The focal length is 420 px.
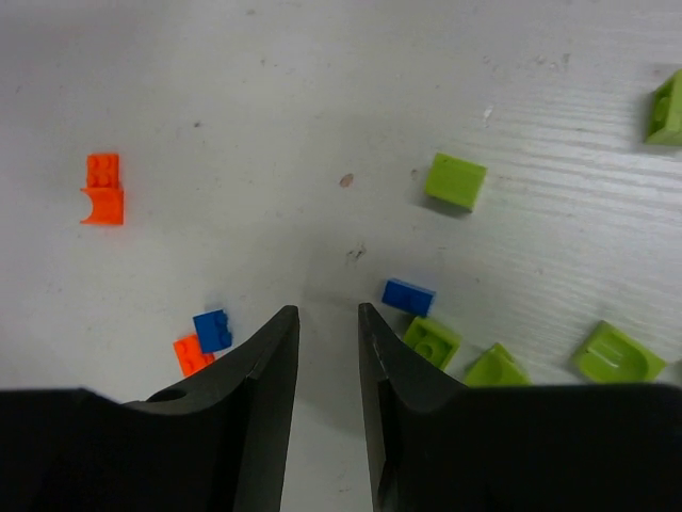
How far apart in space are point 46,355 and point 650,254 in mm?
260

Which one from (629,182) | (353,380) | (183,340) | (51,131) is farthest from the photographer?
(51,131)

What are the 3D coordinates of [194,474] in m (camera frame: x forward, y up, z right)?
(0.055, -0.028, -0.020)

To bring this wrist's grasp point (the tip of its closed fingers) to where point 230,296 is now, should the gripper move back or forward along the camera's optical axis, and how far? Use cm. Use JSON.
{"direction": "forward", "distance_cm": 2.3}

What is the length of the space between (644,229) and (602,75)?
0.05 meters

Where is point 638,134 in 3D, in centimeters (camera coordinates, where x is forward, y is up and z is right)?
(12.4, 3.7, 8.8)

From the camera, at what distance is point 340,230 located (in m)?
0.16

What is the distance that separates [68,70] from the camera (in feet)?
0.65

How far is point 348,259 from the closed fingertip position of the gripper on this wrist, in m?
0.02

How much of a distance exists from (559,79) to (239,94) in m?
0.12

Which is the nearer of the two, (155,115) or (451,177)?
(451,177)

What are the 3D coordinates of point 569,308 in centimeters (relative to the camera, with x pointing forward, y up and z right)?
(13.2, -1.6, 7.1)

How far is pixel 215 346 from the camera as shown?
0.549 ft

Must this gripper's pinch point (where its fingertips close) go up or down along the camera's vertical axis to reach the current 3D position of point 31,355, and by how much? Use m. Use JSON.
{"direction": "down", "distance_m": 0.030}

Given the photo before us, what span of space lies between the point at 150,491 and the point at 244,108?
15.0cm

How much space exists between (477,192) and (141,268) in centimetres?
14.6

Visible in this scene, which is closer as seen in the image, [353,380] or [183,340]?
[353,380]

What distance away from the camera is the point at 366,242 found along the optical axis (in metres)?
0.15

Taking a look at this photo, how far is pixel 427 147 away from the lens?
0.473 ft

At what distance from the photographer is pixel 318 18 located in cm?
15.6

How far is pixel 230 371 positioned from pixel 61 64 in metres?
0.20

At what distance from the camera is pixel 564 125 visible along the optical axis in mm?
130

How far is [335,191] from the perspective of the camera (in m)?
0.16

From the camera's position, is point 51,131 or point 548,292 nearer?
point 548,292

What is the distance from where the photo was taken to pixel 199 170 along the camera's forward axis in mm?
175

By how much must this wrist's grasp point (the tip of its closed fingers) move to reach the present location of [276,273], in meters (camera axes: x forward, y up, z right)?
(0.016, 0.014, -0.021)

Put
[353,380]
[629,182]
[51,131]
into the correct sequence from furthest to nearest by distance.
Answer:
[51,131], [353,380], [629,182]
